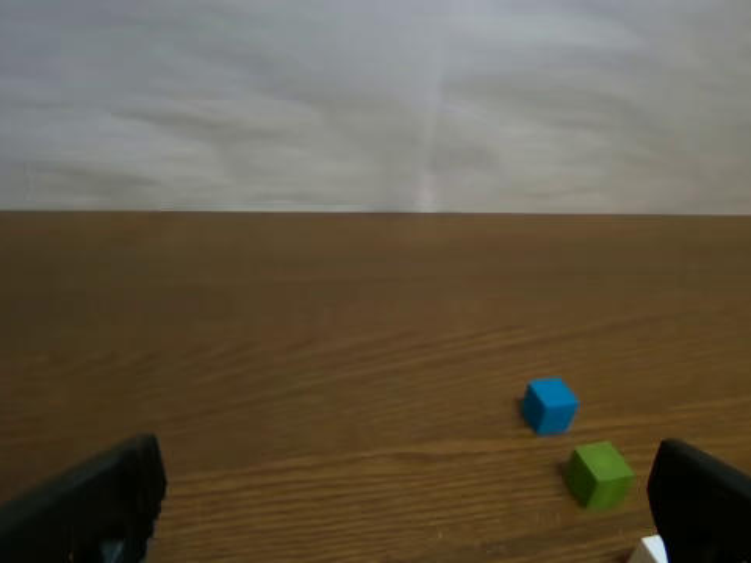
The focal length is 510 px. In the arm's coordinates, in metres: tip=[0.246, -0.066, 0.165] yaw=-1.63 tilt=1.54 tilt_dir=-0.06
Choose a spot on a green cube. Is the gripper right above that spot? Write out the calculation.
Green cube: at (596, 474)
Going straight down, the gripper lands: below the picture
Offset right in the picture ≈ 0.127 m
Offset up in the picture ≈ 0.150 m
Picture right, in the arm's axes = (cos(yaw), sin(yaw)) = (cos(-1.63), sin(-1.63)) = (-0.059, -0.998)
Picture up, in the arm's axes = (-sin(yaw), cos(yaw)) = (0.998, -0.059)
Move = offset right × picture right + offset up × picture up = 0.127 × (-0.059, -0.998) + 0.150 × (0.998, -0.059) = (0.142, -0.136) m
Target = tip + move = (0.246, -0.066) + (0.142, -0.136) = (0.388, -0.202) m
Distance to move = √(0.142² + (-0.136)²) = 0.197 m
Lined up (within 0.02 m)? 0.197 ≥ 0.02, so no
